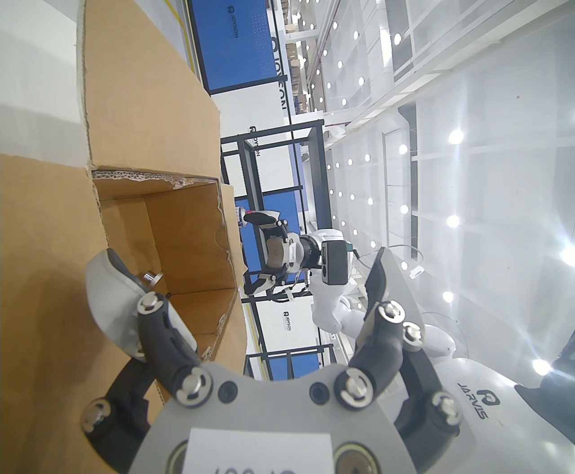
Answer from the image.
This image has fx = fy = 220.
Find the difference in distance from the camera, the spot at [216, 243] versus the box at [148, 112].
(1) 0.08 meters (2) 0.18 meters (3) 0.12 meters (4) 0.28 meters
4
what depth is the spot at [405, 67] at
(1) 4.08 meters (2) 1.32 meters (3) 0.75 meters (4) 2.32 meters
1
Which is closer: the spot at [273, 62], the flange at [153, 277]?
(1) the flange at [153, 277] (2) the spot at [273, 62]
1
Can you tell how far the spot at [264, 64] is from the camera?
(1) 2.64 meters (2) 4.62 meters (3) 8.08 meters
1
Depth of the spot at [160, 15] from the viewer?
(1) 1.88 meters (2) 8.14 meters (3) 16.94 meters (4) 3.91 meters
1
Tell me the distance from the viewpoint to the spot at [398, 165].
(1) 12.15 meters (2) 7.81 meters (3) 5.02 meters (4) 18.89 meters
3
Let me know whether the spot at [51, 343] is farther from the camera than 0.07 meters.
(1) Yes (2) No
1
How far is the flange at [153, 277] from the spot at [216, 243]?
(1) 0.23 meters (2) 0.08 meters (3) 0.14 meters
3
